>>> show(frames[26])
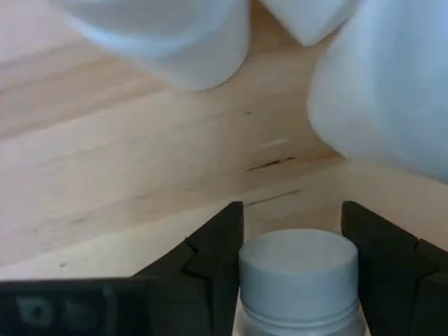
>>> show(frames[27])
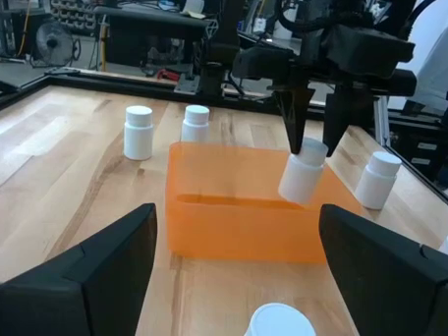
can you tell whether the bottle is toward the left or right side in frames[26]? right
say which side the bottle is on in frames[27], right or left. left
